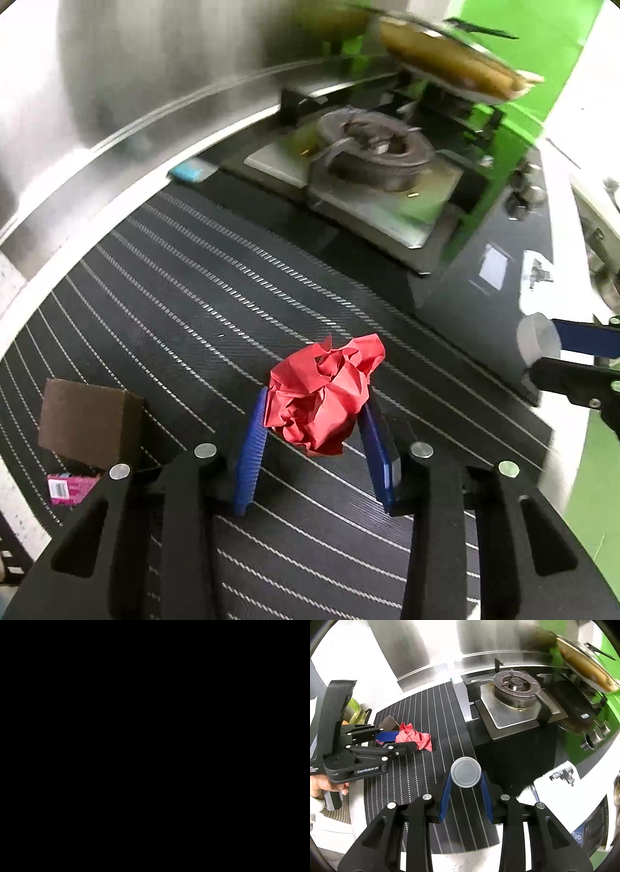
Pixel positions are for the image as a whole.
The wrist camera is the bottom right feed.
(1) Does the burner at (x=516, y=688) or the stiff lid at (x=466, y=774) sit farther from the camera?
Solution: The burner.
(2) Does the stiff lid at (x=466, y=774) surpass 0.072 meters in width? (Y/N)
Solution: N.
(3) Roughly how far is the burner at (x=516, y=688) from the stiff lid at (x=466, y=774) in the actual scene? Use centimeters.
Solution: 22.8 centimeters.
